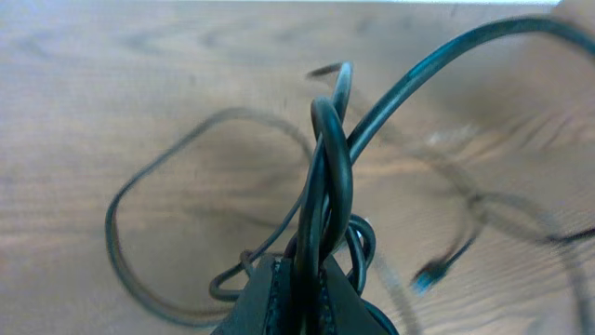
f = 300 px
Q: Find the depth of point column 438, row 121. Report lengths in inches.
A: 16.3
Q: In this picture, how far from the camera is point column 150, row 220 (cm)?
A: 27.9
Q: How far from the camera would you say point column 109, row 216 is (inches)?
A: 10.8
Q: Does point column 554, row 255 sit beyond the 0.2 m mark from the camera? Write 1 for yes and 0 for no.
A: 1
